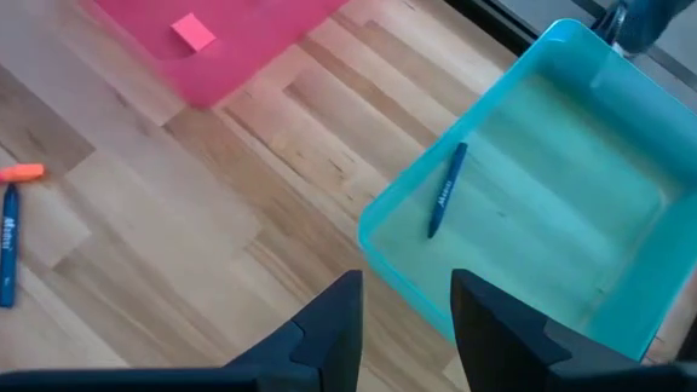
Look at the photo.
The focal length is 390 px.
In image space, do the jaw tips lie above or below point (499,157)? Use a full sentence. The jaw tips appear below point (499,157) in the image.
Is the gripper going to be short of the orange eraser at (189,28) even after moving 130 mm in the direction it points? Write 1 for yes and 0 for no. 1
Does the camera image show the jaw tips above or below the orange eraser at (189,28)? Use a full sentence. The jaw tips appear below the orange eraser at (189,28) in the camera image.
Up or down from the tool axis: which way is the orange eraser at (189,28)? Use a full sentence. In gripper coordinates, the vertical direction toward the orange eraser at (189,28) is up.
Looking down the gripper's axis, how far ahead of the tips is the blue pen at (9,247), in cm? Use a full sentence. The blue pen at (9,247) lies ahead of the gripper tips, along the gripper axis, by 14.7 cm.
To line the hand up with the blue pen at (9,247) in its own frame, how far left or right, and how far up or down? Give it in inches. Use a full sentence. In the gripper's frame, pointing the fingers straight at the blue pen at (9,247) calls for a shift of 10.4 in to the left and 2.2 in down.
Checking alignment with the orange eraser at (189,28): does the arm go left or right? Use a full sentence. For alignment with the orange eraser at (189,28), the direction of travel is left.
